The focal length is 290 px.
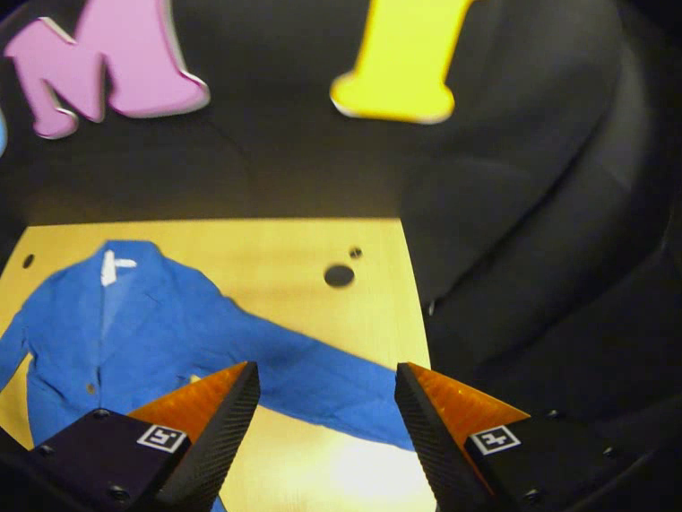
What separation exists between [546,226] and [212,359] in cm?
71.1

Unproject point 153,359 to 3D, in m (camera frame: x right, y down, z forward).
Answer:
(-0.290, 0.188, 0.354)

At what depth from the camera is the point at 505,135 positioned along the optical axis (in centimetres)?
35.4

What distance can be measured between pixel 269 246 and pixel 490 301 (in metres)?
0.616

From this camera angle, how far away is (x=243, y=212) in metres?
0.540

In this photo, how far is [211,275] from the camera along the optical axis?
48.5cm

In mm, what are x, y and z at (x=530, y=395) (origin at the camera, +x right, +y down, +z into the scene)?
(513, 418, 550)

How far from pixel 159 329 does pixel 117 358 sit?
0.343ft

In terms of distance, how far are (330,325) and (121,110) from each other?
0.491 metres

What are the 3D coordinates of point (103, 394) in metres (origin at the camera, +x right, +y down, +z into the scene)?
(-0.380, 0.265, 0.292)

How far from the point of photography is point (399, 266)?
53.7cm

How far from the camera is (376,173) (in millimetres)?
445

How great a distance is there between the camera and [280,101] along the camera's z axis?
0.303 metres

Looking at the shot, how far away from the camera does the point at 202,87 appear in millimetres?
261

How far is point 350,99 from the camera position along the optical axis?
304 mm

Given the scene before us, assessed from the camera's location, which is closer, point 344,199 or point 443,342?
point 344,199

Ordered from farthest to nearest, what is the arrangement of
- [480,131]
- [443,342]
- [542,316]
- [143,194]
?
[443,342]
[542,316]
[143,194]
[480,131]

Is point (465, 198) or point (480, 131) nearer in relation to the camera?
point (480, 131)

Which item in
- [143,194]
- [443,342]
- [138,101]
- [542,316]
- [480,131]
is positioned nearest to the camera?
[138,101]

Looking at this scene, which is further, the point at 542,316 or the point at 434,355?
the point at 434,355

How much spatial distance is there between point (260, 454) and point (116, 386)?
261mm

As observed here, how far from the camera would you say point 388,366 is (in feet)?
1.343

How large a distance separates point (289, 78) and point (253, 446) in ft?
1.773
